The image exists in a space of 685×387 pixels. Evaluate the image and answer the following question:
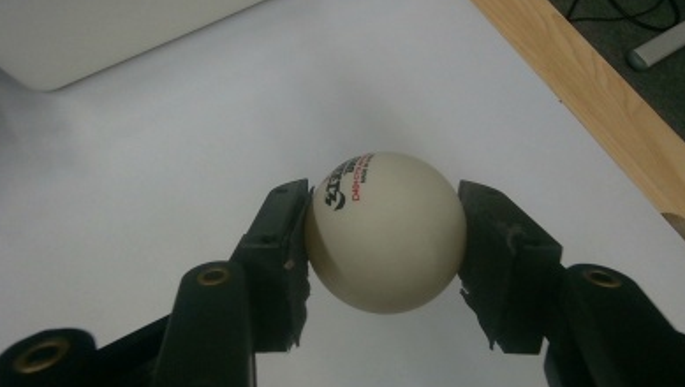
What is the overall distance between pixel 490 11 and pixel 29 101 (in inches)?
16.19

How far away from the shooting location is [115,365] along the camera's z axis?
63 mm

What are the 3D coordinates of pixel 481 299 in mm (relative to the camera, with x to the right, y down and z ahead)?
(30, 23, 83)

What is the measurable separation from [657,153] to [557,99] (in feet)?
0.371

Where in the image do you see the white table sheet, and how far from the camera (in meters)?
(191,157), 0.286 meters

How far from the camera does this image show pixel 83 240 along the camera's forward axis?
260mm

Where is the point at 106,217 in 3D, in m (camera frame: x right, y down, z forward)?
(-0.164, 0.017, 0.266)

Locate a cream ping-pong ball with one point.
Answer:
(383, 233)

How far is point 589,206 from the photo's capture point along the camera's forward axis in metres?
0.306

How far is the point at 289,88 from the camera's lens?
0.312 metres

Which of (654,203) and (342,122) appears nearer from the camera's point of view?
(342,122)

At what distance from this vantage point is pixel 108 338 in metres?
0.243

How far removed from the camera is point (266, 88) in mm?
309

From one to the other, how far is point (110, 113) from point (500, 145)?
0.309 m

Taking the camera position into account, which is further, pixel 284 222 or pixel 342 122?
pixel 342 122

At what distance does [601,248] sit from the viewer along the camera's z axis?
296mm

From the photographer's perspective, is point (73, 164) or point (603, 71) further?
point (603, 71)

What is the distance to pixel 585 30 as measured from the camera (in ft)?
3.865

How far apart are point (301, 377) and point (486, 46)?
314 mm
